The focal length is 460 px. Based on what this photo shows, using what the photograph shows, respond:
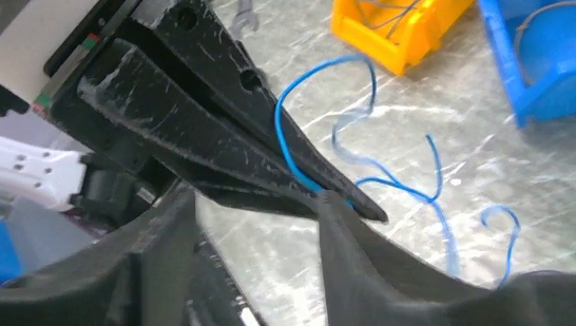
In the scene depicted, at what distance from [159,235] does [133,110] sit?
5.7cm

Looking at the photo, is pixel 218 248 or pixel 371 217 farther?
pixel 218 248

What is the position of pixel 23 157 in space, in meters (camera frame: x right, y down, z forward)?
(-0.281, -0.006, 0.474)

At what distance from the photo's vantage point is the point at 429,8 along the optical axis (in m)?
0.466

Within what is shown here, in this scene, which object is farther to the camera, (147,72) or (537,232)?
(537,232)

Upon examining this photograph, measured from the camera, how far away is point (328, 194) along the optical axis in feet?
0.443

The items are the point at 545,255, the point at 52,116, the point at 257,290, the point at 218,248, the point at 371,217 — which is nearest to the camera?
the point at 52,116

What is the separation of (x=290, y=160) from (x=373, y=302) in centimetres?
10.7

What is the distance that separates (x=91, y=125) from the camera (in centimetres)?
15.1

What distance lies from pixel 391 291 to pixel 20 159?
50.2 centimetres

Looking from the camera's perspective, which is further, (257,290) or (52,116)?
(257,290)

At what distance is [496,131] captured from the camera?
1.547 ft

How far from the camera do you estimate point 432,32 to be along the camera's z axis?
501mm

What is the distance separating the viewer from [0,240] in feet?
2.463

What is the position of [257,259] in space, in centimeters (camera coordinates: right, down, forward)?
(-3.6, 11.4, 55.0)

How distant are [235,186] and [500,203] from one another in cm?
33.6

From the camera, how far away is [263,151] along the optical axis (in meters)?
0.171

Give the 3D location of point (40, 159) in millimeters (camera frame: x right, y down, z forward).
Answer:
(-267, -3, 484)

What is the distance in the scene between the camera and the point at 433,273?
81 millimetres

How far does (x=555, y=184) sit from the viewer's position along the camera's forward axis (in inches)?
17.00

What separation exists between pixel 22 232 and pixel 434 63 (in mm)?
711

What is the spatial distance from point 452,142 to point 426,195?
0.063 metres

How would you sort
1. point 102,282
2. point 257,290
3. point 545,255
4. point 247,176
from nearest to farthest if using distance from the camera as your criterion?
point 102,282, point 247,176, point 545,255, point 257,290
